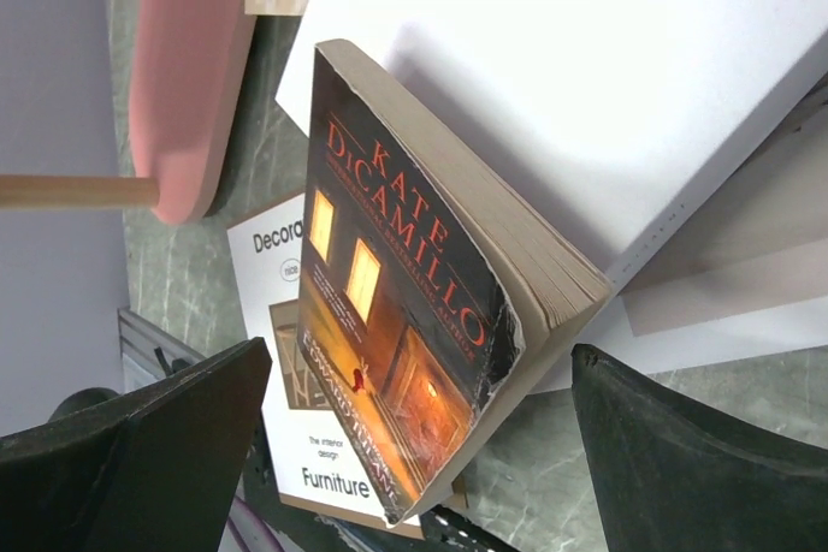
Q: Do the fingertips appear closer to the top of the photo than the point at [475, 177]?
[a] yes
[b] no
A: b
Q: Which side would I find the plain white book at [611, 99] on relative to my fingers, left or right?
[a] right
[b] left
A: a
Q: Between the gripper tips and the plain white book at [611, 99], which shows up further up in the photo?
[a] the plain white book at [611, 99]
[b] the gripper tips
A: a
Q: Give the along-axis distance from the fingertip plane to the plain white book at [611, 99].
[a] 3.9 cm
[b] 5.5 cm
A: b
